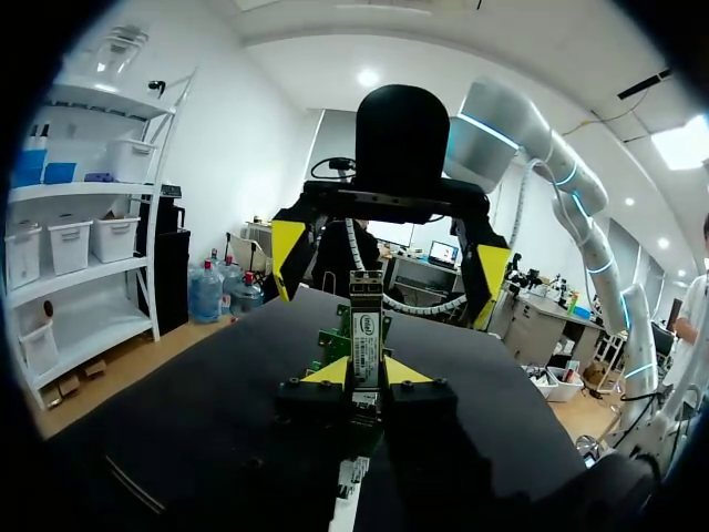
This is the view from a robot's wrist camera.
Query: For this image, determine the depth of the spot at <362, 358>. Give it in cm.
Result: It's 10.7 centimeters away.
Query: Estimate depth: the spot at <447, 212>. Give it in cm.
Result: Its depth is about 16.3 centimeters.
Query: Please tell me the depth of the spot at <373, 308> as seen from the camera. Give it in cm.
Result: Around 10.9 centimeters.
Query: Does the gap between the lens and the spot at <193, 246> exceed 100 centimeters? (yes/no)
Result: yes
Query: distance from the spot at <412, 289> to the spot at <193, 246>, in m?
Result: I'd say 2.474 meters.
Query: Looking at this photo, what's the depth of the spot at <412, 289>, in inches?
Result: Close to 110.9 inches.
